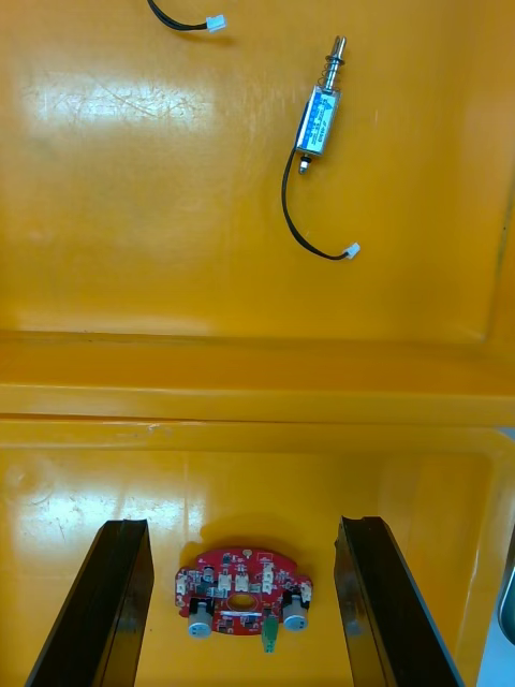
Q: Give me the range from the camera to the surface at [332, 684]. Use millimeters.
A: approx. 315mm
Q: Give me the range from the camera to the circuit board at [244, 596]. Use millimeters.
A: approx. 284mm
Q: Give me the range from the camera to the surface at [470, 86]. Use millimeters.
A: approx. 209mm
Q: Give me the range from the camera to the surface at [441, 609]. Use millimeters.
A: approx. 240mm
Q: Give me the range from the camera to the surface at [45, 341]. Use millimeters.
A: approx. 237mm
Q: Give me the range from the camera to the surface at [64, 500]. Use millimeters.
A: approx. 270mm
